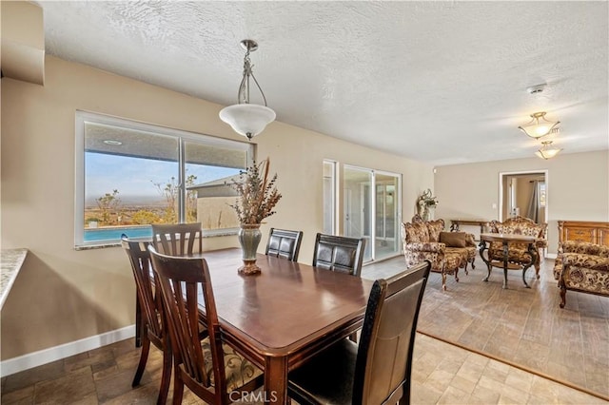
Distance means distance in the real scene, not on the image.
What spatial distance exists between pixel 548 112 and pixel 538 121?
0.67 ft

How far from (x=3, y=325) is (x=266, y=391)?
2.33 metres

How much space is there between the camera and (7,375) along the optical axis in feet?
6.49

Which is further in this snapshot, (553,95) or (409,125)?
(409,125)

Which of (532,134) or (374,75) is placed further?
(532,134)

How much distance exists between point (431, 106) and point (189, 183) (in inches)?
116

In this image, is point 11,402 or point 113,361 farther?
point 113,361

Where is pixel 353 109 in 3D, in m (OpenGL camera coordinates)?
(0.60, 1.14, -3.31)

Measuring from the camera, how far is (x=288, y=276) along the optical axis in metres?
1.88

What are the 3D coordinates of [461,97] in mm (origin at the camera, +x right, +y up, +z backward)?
(1686, 1132, -2895)

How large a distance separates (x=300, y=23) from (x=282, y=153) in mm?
2201

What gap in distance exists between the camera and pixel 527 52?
6.64ft

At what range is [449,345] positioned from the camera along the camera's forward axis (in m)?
2.43

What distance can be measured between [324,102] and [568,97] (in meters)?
2.56

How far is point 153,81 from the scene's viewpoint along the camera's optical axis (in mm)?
2576

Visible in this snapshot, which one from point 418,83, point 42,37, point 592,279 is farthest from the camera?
point 592,279

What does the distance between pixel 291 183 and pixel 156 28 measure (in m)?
2.48

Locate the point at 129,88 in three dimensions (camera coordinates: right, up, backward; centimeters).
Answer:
(-164, 107, -253)

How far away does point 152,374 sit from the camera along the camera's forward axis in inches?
79.6

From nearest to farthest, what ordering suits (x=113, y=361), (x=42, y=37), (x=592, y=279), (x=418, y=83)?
(x=42, y=37), (x=113, y=361), (x=418, y=83), (x=592, y=279)

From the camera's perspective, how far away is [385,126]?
159 inches

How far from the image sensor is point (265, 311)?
4.23 ft

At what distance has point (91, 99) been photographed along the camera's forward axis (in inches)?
92.0
